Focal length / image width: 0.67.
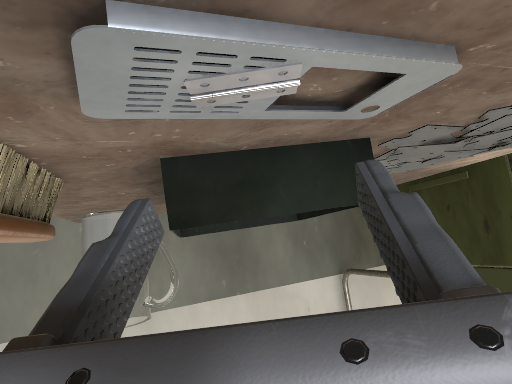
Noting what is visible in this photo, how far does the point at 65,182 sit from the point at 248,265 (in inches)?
51.98

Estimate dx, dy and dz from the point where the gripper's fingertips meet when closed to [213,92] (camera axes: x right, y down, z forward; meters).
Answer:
(-0.020, -0.054, 0.022)

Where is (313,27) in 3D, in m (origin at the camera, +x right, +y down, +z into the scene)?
(0.025, -0.072, 0.153)

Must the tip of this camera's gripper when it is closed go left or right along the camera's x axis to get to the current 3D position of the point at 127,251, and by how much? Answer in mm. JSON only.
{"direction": "left", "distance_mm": 46}

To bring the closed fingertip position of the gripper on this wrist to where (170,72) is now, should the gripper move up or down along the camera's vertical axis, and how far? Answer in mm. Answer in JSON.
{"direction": "up", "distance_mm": 56}

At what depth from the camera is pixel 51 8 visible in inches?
4.68

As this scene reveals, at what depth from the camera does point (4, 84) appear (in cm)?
16.2

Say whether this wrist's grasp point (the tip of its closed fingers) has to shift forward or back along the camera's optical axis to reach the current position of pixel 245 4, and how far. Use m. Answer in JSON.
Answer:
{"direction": "back", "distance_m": 0.023}

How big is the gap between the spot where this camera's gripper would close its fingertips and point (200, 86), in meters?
0.062

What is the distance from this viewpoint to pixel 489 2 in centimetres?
15.4

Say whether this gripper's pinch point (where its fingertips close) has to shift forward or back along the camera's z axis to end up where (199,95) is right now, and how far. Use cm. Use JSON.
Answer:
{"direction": "forward", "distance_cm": 2.2}

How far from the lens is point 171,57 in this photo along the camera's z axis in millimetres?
142

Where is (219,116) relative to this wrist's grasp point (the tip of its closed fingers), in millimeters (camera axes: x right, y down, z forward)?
(-22, -50, 62)

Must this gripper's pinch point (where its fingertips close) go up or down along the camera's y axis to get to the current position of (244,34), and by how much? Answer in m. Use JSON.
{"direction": "up", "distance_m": 0.066}

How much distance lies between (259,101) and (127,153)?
0.498 feet

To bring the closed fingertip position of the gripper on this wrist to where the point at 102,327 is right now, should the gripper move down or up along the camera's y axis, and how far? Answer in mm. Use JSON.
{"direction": "down", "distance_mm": 38}

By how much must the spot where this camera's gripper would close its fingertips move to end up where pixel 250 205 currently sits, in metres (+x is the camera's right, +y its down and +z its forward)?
(-0.004, 0.010, 0.187)

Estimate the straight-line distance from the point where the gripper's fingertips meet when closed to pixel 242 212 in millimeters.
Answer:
186

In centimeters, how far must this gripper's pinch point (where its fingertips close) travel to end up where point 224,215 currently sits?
18.5

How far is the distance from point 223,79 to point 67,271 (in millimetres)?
1488
